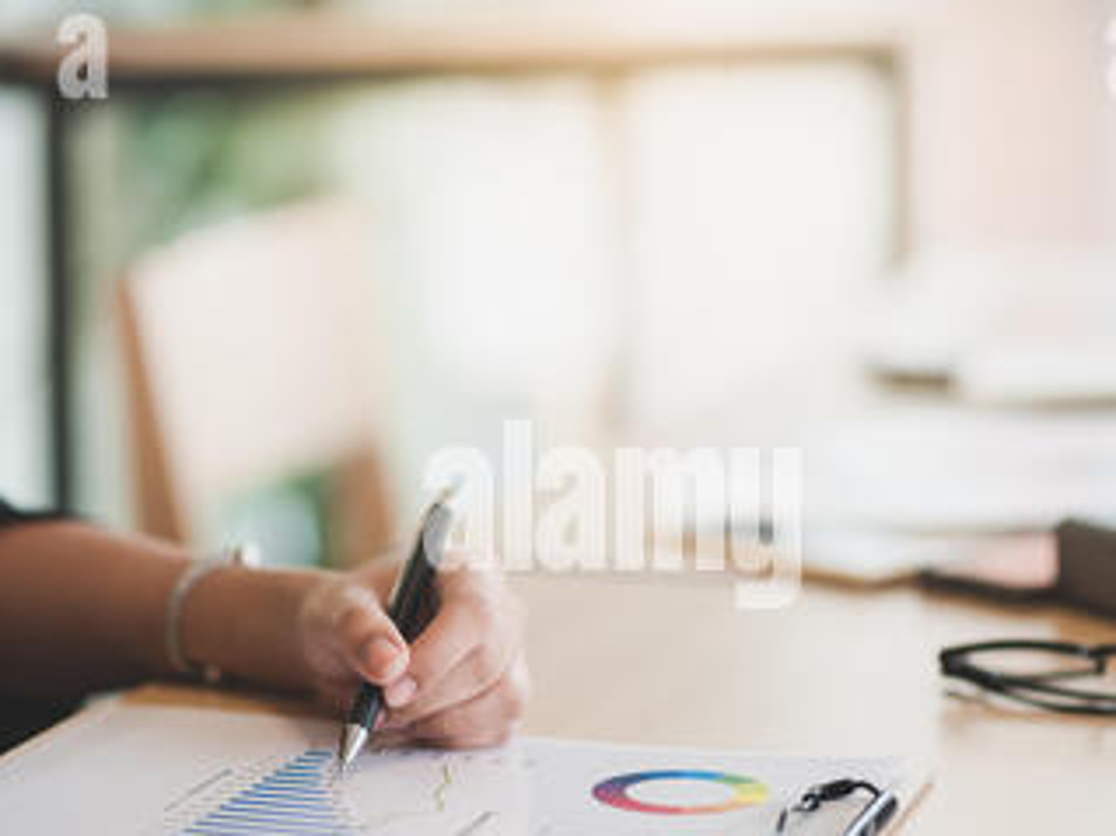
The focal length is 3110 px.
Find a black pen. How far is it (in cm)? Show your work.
Pixel: (404, 620)
Endpoints: (341, 774), (453, 487)
Span in pixels = √((453 - 341)² + (774 - 487)²) = 308 px
True span ≈ 10.2 cm
Distance = focal length × true span / span in pixels = 3110 × 10.2 / 308 = 103.0 cm
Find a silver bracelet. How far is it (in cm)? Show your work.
Pixel: (180, 610)
Endpoints: (176, 673), (225, 550)
Span in pixels = √((225 - 176)² + (673 - 550)²) = 132 px
True span ≈ 4.8 cm
Distance = focal length × true span / span in pixels = 3110 × 4.8 / 132 = 113.1 cm
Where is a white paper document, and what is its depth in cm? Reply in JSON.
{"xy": [386, 820], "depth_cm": 93.0}
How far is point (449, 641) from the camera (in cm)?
100.8
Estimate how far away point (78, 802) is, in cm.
95.1
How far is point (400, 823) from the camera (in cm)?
92.7
